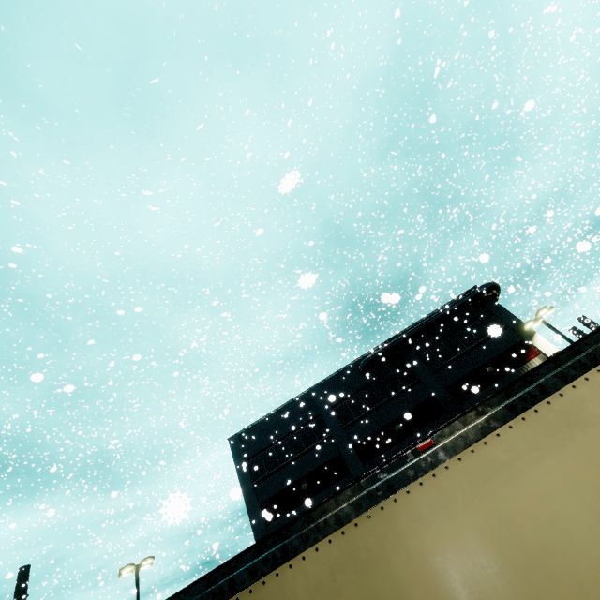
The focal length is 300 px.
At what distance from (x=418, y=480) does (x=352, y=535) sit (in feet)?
2.17

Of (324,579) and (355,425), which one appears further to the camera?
(355,425)

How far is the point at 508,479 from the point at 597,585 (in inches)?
24.4

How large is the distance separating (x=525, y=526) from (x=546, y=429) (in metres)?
0.70

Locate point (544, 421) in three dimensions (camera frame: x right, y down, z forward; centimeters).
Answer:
(190, 94, 233)

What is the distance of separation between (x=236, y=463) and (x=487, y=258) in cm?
2540

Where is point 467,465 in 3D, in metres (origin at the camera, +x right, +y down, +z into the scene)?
(1.30, 1.29, 2.33)

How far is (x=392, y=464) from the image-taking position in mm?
2531

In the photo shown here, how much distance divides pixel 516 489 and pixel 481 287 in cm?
2607

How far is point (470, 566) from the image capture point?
6.62 feet

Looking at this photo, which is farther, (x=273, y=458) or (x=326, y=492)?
(x=273, y=458)

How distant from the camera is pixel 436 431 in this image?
254 centimetres

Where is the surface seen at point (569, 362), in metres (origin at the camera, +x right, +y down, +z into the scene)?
(2.24, 0.52, 2.49)

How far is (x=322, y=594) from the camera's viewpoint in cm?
218

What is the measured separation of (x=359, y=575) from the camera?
218cm

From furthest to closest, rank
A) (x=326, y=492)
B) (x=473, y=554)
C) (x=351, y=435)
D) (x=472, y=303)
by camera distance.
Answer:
(x=472, y=303) > (x=351, y=435) > (x=326, y=492) > (x=473, y=554)

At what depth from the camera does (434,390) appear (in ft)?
72.9

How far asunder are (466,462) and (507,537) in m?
0.47

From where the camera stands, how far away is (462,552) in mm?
2068

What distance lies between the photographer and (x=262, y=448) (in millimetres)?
24172

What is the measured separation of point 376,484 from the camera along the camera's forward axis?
2.45 meters

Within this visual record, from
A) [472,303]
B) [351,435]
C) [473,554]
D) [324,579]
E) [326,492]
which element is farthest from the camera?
[472,303]

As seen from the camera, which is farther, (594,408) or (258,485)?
(258,485)
